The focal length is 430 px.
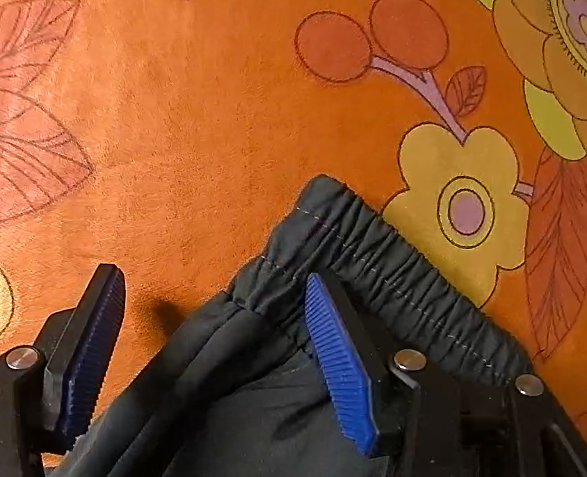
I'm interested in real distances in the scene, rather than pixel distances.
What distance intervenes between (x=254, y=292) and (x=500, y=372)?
0.304ft

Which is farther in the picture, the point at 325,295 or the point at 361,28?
the point at 361,28

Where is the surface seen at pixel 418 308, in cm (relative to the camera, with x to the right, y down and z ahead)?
(4.0, 2.3, 13.3)

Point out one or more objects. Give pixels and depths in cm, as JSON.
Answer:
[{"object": "bed cover", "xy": [181, 119], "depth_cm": 12.5}]

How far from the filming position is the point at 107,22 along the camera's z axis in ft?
0.40

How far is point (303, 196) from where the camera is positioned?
129 millimetres

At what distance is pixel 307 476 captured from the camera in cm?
12.4

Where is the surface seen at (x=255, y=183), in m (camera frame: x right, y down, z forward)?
(-0.011, -0.016, 0.128)

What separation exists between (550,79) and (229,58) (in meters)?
0.13

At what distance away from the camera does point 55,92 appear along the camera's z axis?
118 mm

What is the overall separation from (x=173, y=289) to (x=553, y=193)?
0.473ft

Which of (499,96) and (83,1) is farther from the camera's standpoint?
(499,96)

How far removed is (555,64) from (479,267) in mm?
97

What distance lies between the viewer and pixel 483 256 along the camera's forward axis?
0.14 metres

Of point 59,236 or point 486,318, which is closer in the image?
point 59,236

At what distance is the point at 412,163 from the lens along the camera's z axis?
0.14 meters

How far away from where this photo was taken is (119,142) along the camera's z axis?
0.399ft

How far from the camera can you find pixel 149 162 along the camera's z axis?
0.12 metres
